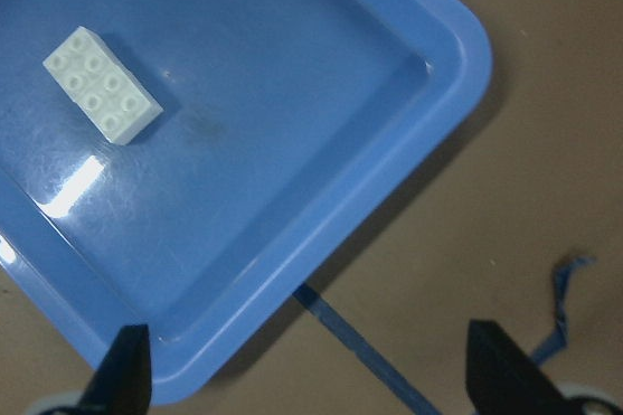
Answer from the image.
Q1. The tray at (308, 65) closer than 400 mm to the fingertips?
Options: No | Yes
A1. Yes

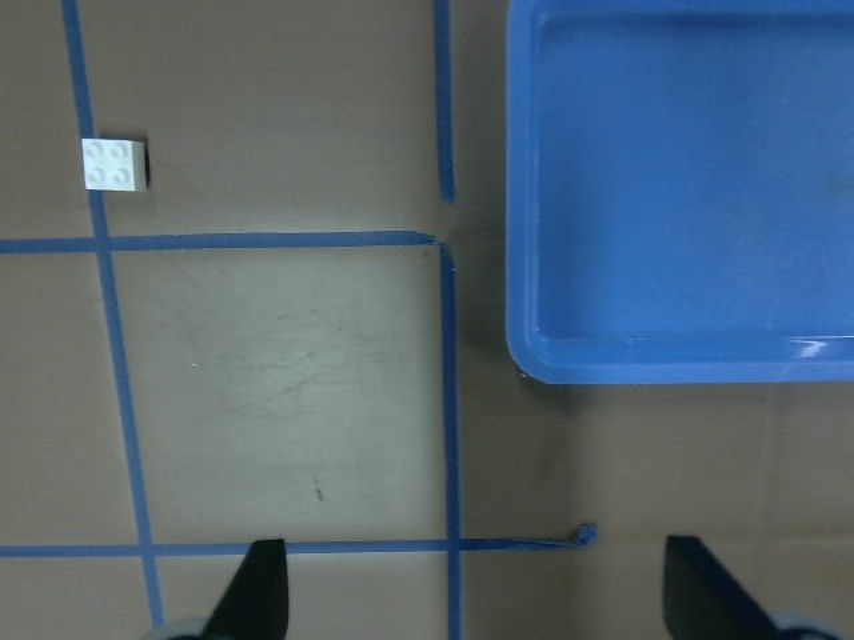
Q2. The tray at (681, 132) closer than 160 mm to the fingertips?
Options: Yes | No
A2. No

